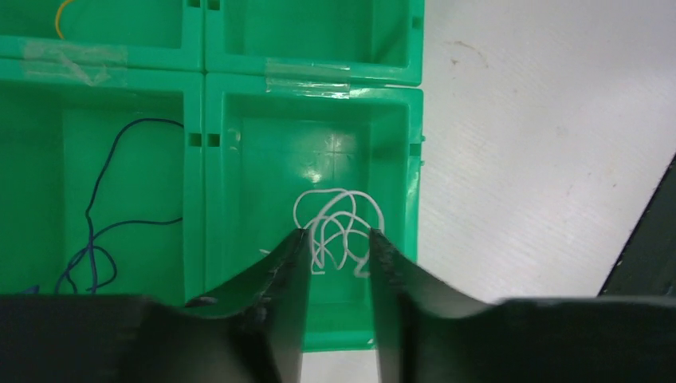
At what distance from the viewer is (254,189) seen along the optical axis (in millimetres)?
260

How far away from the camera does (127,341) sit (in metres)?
0.031

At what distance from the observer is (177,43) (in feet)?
0.804

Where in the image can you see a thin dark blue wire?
(92,231)

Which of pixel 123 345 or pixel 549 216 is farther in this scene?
pixel 549 216

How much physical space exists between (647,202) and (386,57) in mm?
291

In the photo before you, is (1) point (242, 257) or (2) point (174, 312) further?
(1) point (242, 257)

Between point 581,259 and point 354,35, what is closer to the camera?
point 354,35

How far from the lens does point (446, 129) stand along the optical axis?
28.5 cm

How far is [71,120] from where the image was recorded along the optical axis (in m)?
0.235

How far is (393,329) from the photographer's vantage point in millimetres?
72

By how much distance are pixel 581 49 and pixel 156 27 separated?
346mm

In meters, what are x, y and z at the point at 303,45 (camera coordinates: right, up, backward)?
(-0.030, 0.113, -0.261)

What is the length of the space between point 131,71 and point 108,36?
0.329 feet

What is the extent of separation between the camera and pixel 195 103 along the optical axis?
0.178m

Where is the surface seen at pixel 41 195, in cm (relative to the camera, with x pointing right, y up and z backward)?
(-19.0, 0.0, -21.5)

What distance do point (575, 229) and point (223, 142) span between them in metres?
0.309

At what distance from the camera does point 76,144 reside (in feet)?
0.777
